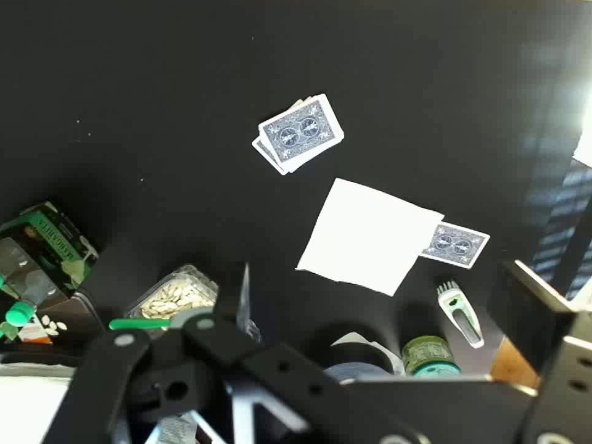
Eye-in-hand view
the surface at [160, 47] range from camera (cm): 54
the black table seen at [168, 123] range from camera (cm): 59
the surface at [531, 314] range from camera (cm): 13
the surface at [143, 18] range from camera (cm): 53
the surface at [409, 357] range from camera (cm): 74
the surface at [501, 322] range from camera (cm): 16
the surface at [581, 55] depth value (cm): 54
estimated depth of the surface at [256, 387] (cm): 9
